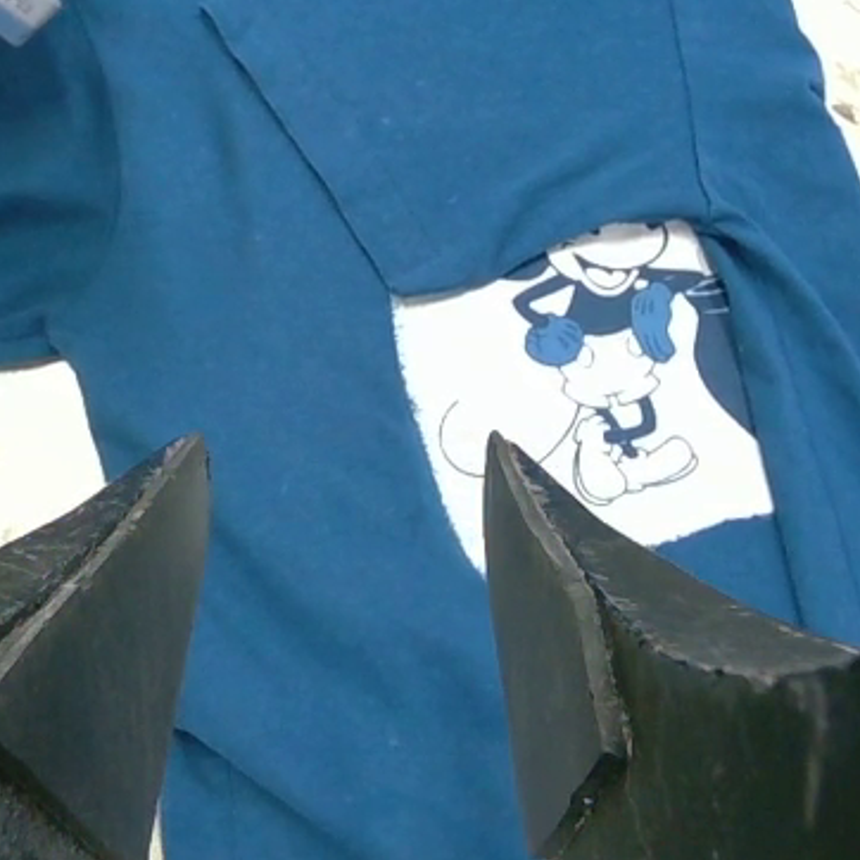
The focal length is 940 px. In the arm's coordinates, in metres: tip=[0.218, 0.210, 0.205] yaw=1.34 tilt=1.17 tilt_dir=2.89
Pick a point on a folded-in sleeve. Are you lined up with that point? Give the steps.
Folded-in sleeve: at (500, 67)
Going straight down, the gripper lands at: (336, 556)
Error right in the picture ≈ 0.064 m
Error up in the picture ≈ 0.199 m
Picture right, in the arm's axes = (cos(yaw), sin(yaw)) = (cos(1.34), sin(1.34)) = (0.229, 0.973)
Picture up, in the arm's axes = (-sin(yaw), cos(yaw)) = (-0.973, 0.229)
Move = error right × picture right + error up × picture up = 0.064 × (0.229, 0.973) + 0.199 × (-0.973, 0.229) = (-0.179, 0.108) m
Target = tip + move = (0.218, 0.210) + (-0.179, 0.108) = (0.039, 0.318) m
Length of the move = √((-0.179)² + 0.108²) = 0.209 m
Lined up (within 0.02 m)? 0.209 ≥ 0.02, so no
